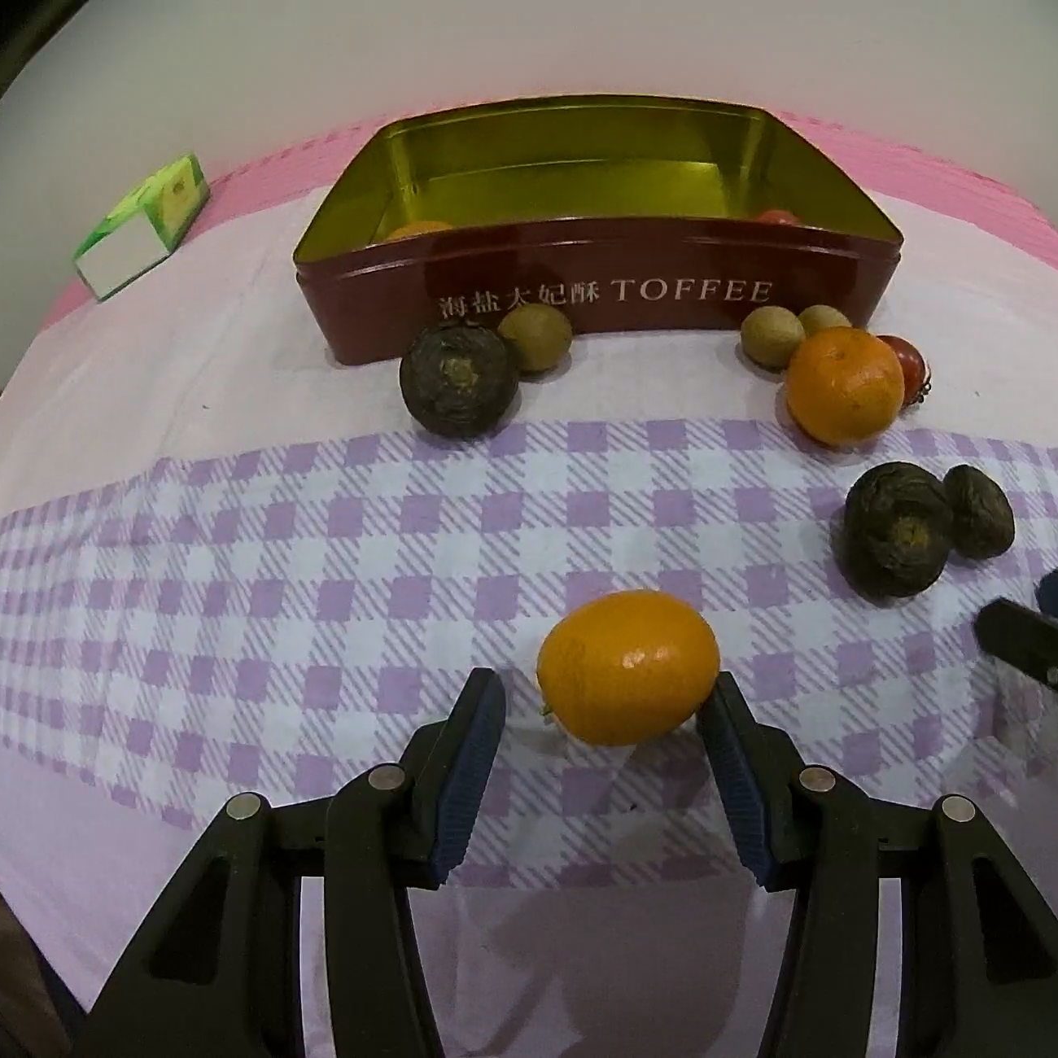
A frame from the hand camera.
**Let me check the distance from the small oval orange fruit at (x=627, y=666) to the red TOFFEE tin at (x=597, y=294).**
13.0 centimeters

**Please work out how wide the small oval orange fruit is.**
3.9 centimeters

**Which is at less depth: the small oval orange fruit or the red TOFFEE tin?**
the small oval orange fruit

